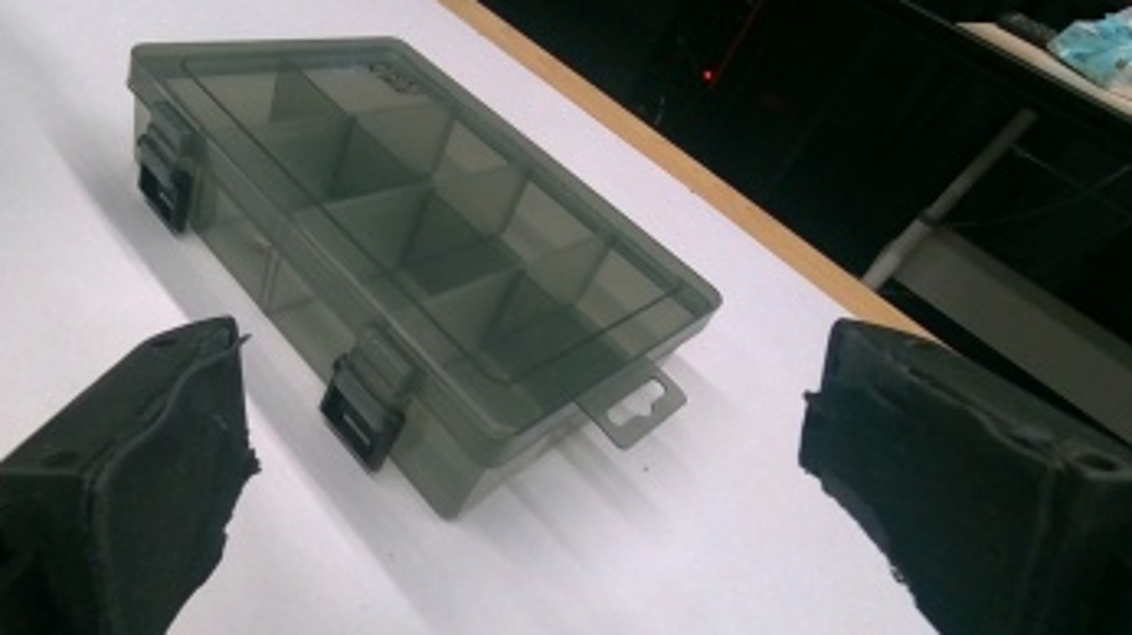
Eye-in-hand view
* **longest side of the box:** 216 millimetres.
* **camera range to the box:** 236 millimetres.
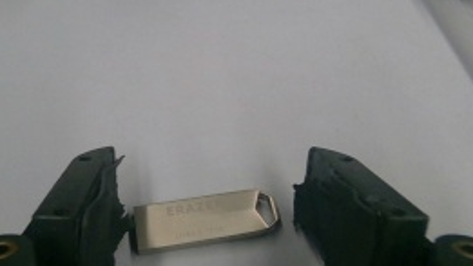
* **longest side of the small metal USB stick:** 39 millimetres.
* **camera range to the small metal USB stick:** 107 millimetres.
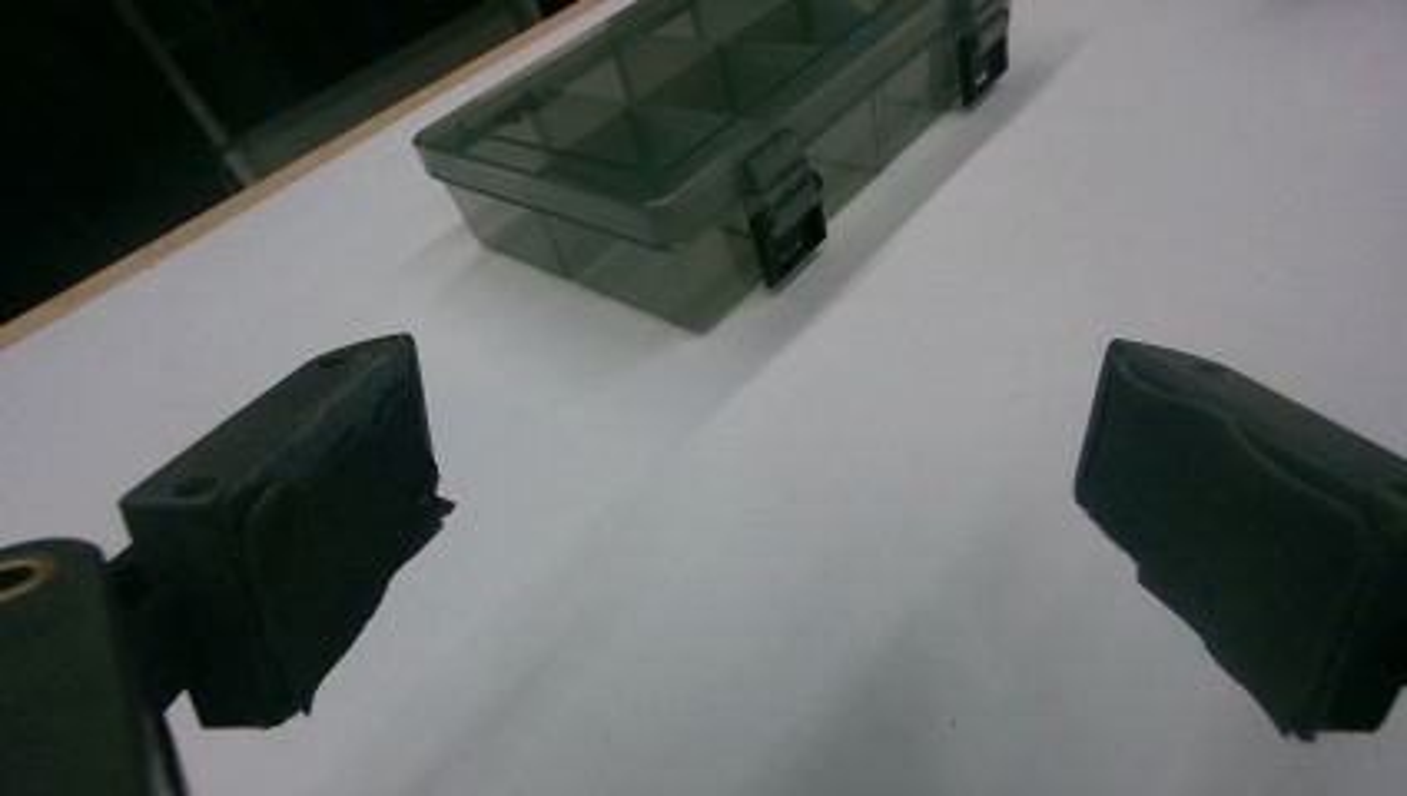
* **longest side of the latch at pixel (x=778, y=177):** 40 millimetres.
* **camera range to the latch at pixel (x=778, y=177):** 200 millimetres.
